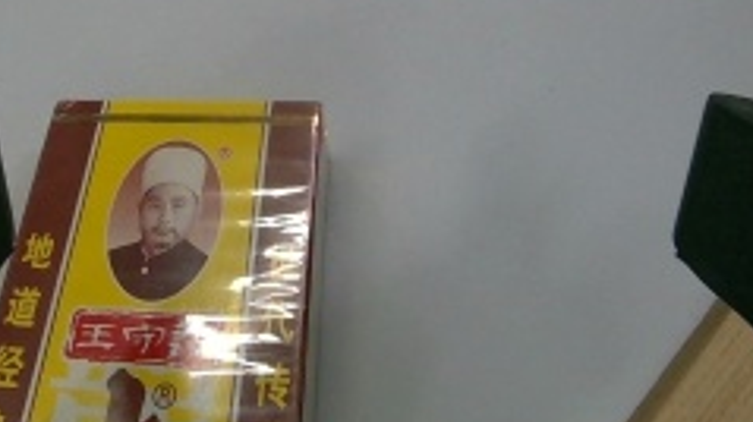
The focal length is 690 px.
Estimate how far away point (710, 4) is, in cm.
17.6
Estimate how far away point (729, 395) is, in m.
0.127
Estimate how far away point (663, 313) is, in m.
0.137
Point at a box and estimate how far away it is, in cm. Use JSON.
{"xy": [140, 404], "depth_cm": 11.4}
